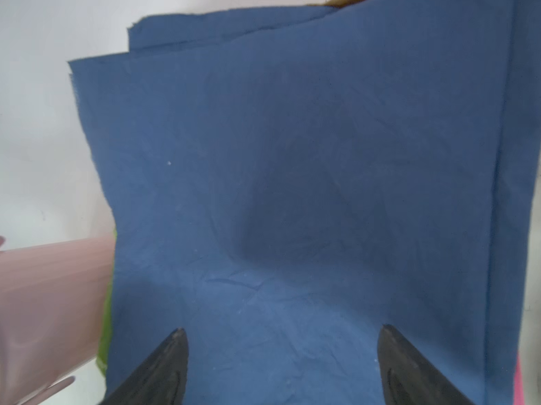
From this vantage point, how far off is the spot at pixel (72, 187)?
0.213 metres

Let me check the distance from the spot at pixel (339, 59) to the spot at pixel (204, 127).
0.075 metres

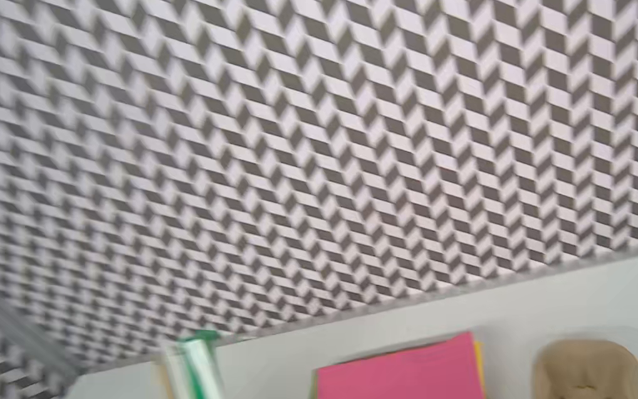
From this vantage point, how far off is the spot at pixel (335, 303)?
0.670 metres

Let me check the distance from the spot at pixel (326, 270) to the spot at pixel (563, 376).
0.355 metres

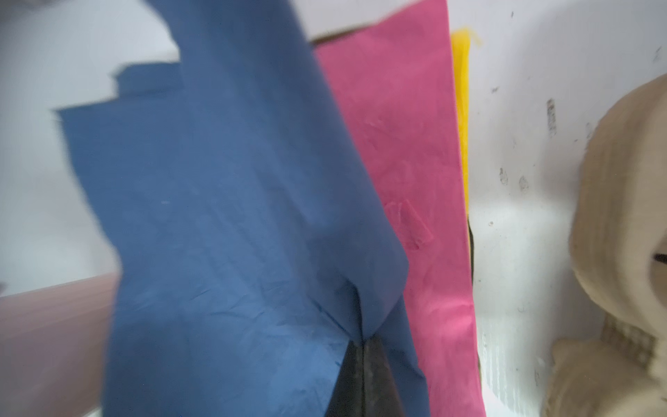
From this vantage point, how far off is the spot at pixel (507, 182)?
0.151 metres

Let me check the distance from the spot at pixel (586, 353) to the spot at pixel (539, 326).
0.039 metres

